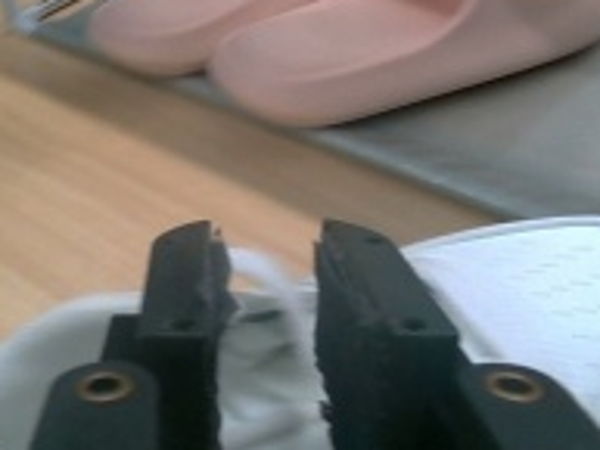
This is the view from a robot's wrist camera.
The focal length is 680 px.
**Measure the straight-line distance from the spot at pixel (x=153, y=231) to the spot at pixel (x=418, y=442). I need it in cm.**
around 23.3 cm

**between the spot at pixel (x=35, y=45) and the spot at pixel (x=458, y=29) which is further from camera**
the spot at pixel (x=35, y=45)

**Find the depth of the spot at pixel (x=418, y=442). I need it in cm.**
around 8.3 cm

